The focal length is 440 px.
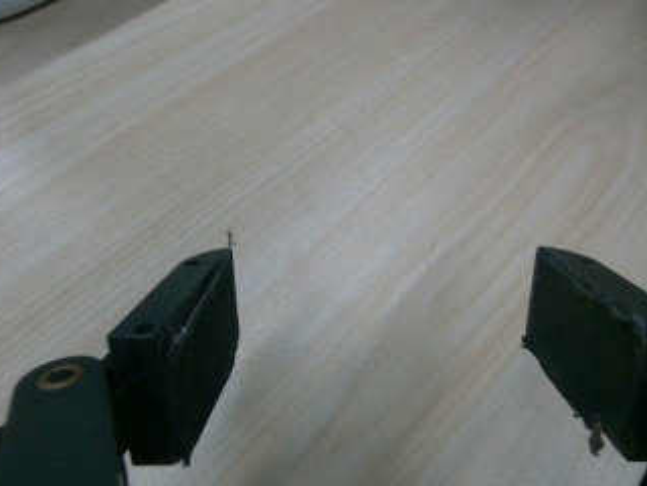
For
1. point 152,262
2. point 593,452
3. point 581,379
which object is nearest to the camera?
point 581,379

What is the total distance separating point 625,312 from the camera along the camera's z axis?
6.7 cm

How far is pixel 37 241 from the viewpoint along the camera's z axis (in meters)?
0.139

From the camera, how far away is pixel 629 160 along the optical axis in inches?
6.31

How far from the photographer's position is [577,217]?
0.148 metres

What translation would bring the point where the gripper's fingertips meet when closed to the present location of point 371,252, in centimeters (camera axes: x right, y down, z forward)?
(-0.1, -0.5, 2.7)

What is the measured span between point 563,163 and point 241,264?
0.123 meters

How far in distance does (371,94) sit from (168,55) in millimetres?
83

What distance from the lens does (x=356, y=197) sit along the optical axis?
5.89 inches

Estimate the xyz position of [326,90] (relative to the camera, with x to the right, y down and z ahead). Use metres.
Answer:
(0.001, -0.060, 0.173)

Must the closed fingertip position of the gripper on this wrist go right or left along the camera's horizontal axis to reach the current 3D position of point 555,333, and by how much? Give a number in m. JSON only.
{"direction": "right", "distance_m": 0.031}

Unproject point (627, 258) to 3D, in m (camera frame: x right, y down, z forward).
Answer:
(0.102, 0.005, 0.140)

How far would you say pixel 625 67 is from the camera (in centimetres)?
18.6

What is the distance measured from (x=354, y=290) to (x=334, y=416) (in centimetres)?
3.6

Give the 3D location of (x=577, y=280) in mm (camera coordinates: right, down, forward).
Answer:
(47, 7, 79)

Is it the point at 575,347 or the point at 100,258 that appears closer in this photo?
the point at 575,347

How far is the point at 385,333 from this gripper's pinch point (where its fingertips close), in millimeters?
24

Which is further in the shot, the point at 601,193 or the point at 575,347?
the point at 601,193

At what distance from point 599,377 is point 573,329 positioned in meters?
0.010

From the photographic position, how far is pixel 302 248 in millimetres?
140

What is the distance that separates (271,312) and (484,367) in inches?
2.48

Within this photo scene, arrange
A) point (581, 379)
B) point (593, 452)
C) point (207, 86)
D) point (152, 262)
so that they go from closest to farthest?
point (581, 379), point (593, 452), point (152, 262), point (207, 86)

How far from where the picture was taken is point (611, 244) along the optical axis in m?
0.143

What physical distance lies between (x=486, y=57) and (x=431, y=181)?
7.4cm

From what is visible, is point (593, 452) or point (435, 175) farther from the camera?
point (435, 175)

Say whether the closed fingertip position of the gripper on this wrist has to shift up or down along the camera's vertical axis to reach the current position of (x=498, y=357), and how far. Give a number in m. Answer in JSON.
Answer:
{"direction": "down", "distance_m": 0.026}

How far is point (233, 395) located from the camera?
0.388 ft
